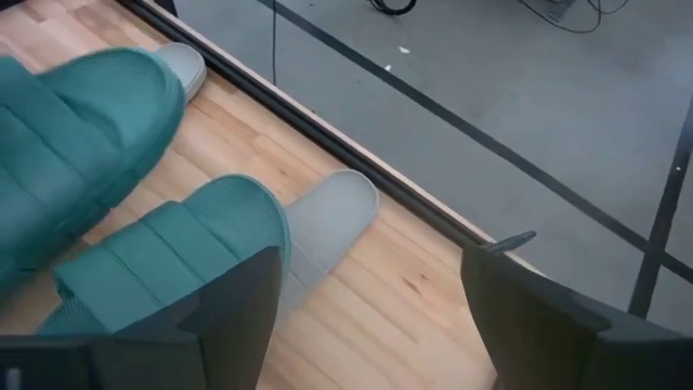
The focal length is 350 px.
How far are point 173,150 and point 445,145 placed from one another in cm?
135.5

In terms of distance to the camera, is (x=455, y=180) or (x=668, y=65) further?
(x=668, y=65)

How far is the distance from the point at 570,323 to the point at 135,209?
1.501 feet

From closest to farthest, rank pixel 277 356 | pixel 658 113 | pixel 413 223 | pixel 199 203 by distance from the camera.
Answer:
pixel 199 203
pixel 277 356
pixel 413 223
pixel 658 113

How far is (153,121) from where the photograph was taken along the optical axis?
231mm

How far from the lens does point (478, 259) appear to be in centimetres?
9.6

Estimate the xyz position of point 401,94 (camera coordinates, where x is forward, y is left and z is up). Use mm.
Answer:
(1711, -276, 499)

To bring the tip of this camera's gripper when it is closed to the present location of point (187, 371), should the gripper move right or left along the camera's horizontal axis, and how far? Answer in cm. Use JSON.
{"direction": "left", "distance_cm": 3.4}

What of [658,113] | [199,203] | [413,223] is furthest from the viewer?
[658,113]

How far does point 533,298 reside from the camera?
0.241ft

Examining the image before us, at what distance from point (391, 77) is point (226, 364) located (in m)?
1.816

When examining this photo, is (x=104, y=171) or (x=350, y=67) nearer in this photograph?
(x=104, y=171)

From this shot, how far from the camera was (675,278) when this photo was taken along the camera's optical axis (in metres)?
1.479

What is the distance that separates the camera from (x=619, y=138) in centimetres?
181.1

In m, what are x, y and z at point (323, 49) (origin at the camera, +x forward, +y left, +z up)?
(1.766, 0.108, 0.746)

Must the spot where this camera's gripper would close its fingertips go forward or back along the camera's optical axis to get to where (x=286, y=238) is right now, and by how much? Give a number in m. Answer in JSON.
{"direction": "forward", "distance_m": 0.135}

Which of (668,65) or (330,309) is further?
(668,65)

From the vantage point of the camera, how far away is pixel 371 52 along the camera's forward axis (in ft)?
5.933

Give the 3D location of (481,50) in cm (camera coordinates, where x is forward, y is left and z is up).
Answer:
(194.5, -76.2, 81.8)

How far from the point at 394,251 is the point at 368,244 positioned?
34 millimetres

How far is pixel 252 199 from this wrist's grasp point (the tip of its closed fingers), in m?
0.164

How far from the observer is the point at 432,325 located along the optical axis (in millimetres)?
406

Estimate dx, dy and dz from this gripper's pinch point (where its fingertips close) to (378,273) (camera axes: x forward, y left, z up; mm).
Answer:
(315, -30, -74)

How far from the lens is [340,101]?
1631 mm

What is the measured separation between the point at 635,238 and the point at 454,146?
0.892m

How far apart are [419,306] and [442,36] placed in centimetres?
189.7

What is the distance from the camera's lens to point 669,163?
1.783 m
